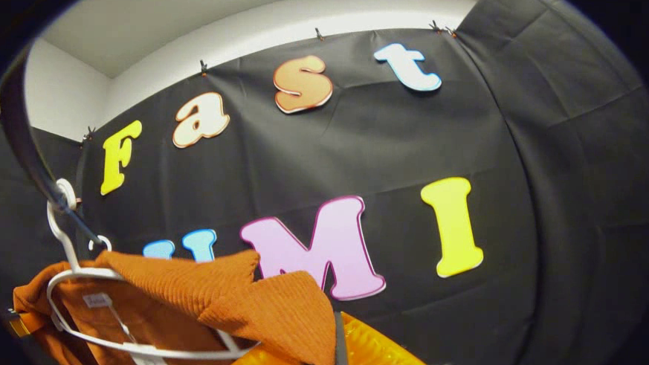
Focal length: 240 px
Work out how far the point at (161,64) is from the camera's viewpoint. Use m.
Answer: Around 1.156 m.
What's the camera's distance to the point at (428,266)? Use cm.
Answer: Around 53.7 cm.
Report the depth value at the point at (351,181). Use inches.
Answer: Around 24.5 in.
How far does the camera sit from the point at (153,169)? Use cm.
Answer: Around 67.9 cm.
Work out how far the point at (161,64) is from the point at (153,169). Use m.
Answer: Around 1.147 m.
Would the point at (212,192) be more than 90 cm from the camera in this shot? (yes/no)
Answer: No.
